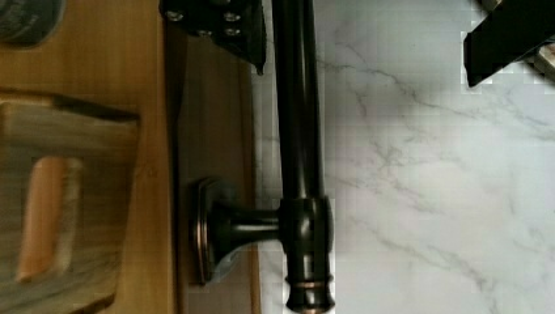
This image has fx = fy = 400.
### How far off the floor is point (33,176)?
17.9 cm

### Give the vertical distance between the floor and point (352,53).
0.0 cm

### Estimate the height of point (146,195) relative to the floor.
12.8 cm

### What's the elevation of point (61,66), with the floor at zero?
12.8 cm

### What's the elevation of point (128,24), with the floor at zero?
12.8 cm

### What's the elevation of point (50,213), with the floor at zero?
16.4 cm

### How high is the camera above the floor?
28.1 cm

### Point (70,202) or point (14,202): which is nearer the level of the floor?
Point (70,202)

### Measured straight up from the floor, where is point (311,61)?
8.1 cm

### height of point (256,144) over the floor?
0.0 cm

